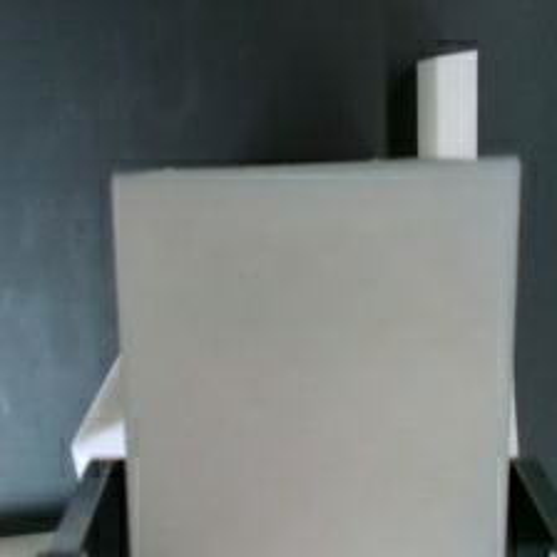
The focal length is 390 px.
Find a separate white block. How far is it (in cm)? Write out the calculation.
Pixel: (448, 85)
Edge pixels: (418, 105), (476, 105)
Size in the image = 476 - 418 = 58 px
True size: about 3.0 cm
Distance = focal length * true size / size in the image = 390 * 3.0 / 58 = 20.2 cm
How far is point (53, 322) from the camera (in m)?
0.245
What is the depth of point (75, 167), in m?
0.232
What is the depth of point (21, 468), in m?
0.257
